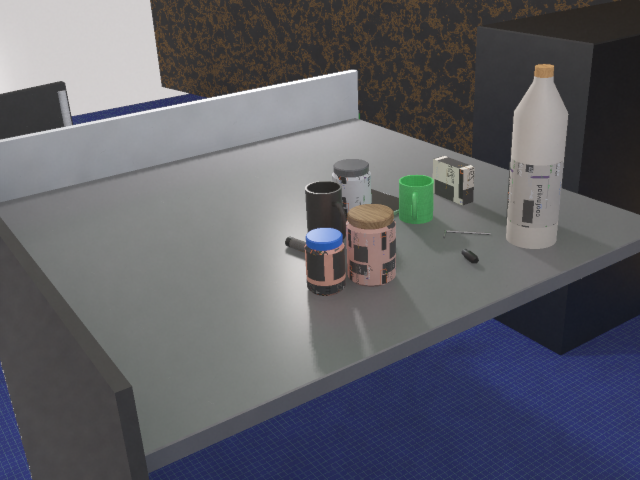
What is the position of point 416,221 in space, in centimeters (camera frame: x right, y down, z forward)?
(18.5, -3.5, 144.2)

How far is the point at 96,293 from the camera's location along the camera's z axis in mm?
1248

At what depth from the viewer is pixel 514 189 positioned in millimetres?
1303

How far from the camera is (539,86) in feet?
4.04

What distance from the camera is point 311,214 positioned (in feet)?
4.39

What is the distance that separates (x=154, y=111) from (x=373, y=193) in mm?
585

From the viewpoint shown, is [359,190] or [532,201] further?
[359,190]

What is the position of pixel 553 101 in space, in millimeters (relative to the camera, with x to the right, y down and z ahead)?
(381, -226, 1228)

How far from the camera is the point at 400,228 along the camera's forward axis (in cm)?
142.8

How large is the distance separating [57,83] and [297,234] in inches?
60.62

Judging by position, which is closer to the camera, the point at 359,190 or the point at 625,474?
the point at 359,190

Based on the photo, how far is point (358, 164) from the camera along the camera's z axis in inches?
56.30

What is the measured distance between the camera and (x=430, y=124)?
4.33m

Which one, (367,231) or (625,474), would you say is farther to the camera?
(625,474)

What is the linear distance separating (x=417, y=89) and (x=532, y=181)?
3.14 meters

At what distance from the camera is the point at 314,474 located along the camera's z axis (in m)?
2.00

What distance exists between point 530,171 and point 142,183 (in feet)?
2.90
